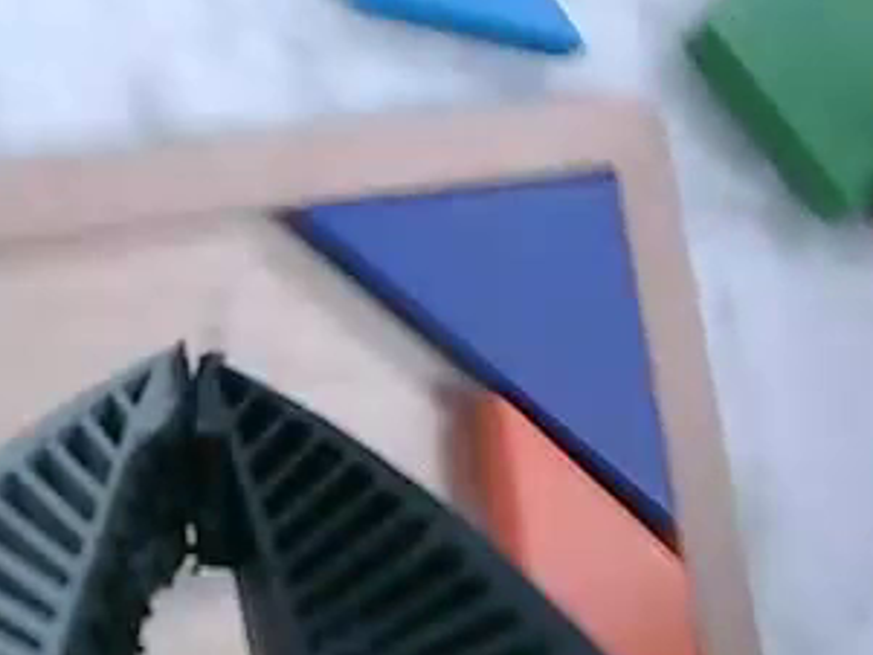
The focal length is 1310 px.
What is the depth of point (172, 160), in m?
0.17
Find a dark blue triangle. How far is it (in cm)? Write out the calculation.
Pixel: (509, 273)
Endpoints: (478, 379), (618, 209)
Apparent size = √((618 − 478)² + (379 − 209)²) = 220 px
Physical size ≈ 3.2 cm
Distance = focal length × physical size / apparent size = 1310 × 3.2 / 220 = 19.1 cm
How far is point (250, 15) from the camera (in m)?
0.18
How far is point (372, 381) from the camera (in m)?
0.18
